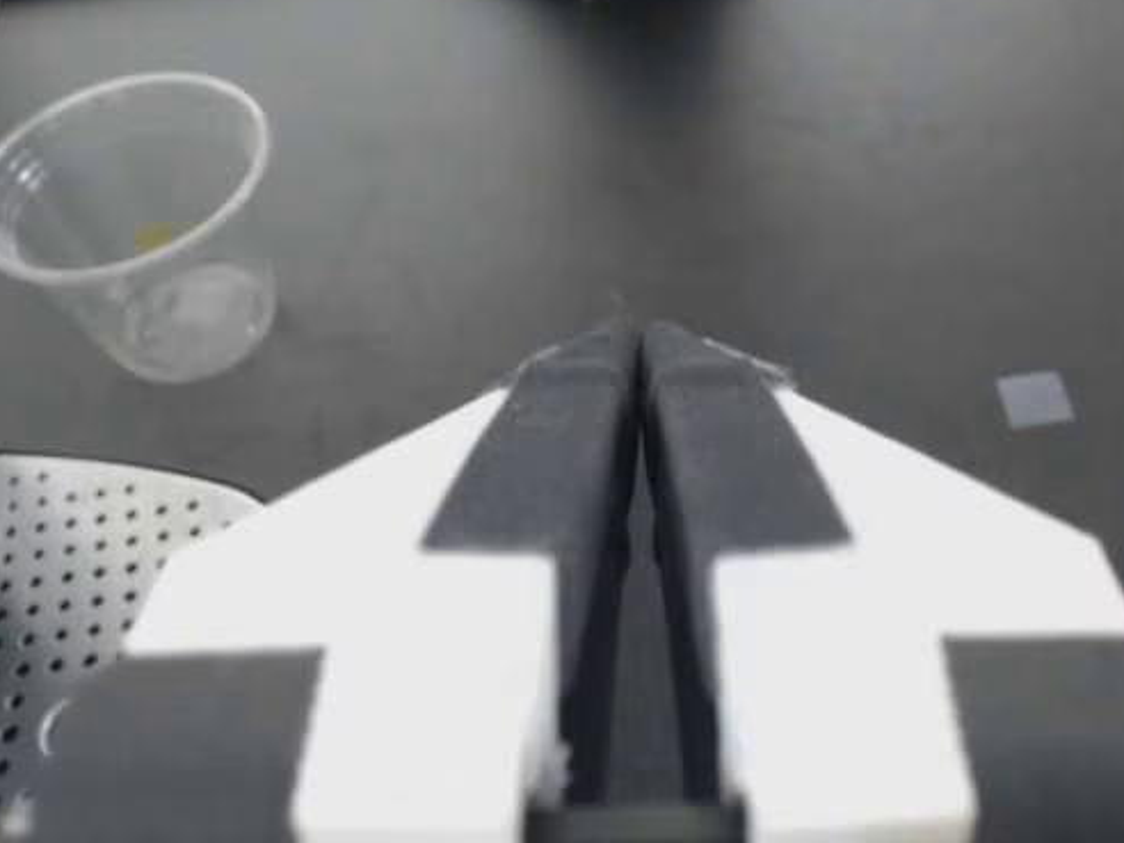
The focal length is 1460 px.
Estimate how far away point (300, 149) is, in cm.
53.7
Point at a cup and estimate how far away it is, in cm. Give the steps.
Location: (115, 202)
Endpoints: (114, 82), (123, 367)
Size in the image = sqrt((123 - 114)^2 + (367 - 82)^2) = 285 px
True size: about 9.2 cm
Depth = focal length * true size / size in the image = 1460 * 9.2 / 285 = 47.1 cm
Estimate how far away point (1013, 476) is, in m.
0.41
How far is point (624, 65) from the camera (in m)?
0.55
